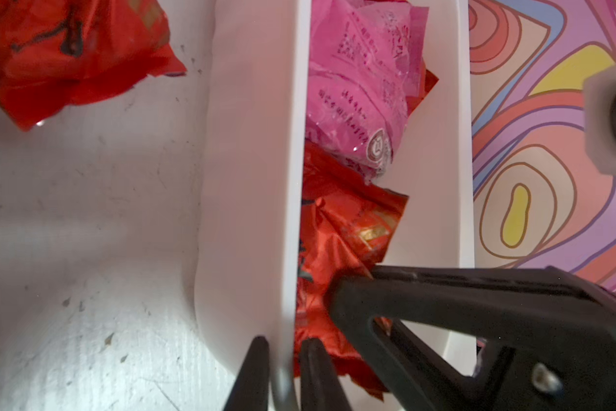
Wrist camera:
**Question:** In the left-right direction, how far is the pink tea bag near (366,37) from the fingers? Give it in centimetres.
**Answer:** right 4.1 centimeters

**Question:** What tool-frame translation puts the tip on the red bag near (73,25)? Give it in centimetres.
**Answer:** left 5.2 centimeters, up 8.2 centimeters, forward 2.5 centimeters

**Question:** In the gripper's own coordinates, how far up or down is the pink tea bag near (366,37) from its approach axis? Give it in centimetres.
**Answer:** up 6.9 centimeters

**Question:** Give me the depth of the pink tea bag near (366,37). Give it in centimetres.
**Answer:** 16.6 centimeters

